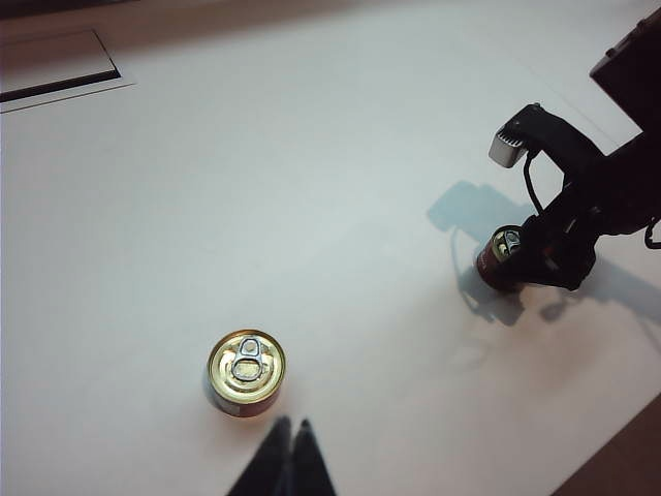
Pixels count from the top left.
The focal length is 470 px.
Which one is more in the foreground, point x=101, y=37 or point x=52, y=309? Going with point x=52, y=309.
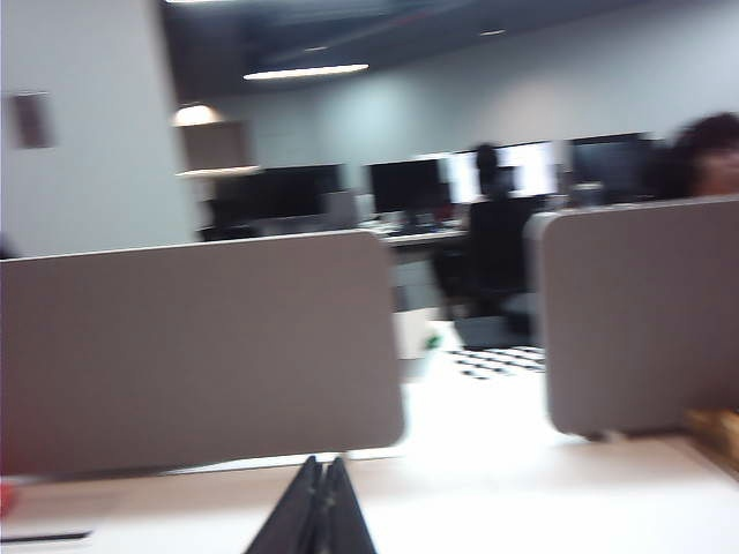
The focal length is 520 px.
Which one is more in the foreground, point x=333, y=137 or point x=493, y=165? Going with point x=493, y=165.
